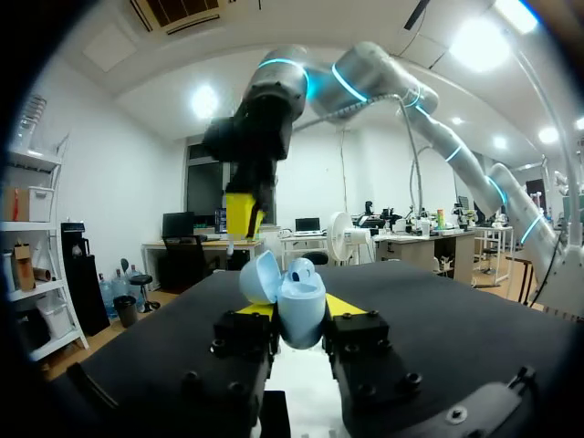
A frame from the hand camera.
### depth check: the spot at x=148, y=309 vs the spot at x=255, y=360, which is farther
spot at x=148, y=309

### What distance is the spot at x=237, y=361 from the camera at (feet)?
0.2

### Estimate depth: the spot at x=269, y=231. Give it in feet.
8.7

